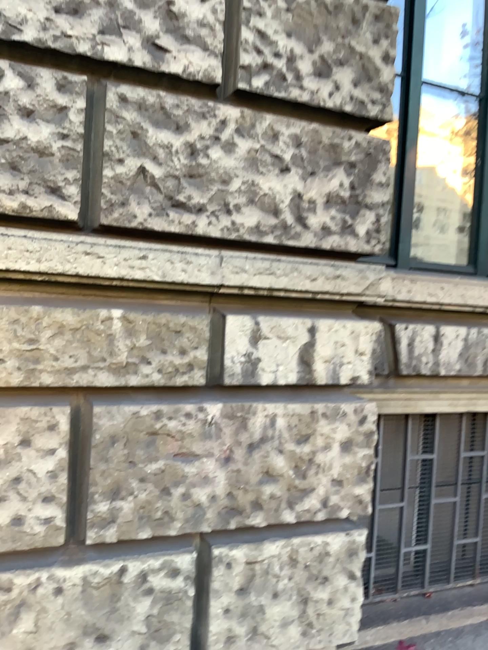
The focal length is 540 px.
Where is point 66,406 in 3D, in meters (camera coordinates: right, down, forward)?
(-0.55, 0.27, 1.69)

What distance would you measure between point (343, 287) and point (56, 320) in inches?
40.1

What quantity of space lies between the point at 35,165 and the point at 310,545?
1639 millimetres

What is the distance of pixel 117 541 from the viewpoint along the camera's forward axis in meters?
1.77

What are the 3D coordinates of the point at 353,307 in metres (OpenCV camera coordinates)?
(0.48, -0.05, 2.35)

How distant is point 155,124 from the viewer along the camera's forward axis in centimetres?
177

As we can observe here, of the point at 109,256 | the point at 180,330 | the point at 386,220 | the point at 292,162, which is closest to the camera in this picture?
the point at 109,256

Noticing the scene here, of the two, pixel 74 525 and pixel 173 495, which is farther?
pixel 173 495

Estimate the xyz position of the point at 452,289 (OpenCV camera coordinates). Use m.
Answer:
(0.98, -0.13, 2.56)

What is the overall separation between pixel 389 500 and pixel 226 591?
1.21m

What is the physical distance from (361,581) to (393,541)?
36 cm

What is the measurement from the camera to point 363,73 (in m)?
2.04

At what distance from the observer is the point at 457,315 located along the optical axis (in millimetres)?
2689

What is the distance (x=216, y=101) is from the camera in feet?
6.09

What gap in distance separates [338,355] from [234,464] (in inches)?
22.1

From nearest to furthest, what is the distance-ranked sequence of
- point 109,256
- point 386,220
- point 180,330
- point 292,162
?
point 109,256 < point 180,330 < point 292,162 < point 386,220

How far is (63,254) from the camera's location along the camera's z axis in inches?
64.0

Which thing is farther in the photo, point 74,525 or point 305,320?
point 305,320

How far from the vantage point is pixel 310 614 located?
6.77 ft

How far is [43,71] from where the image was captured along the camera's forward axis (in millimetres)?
1626

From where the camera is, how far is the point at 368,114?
206cm

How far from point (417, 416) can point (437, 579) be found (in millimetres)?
912

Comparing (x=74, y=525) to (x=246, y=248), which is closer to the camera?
(x=74, y=525)
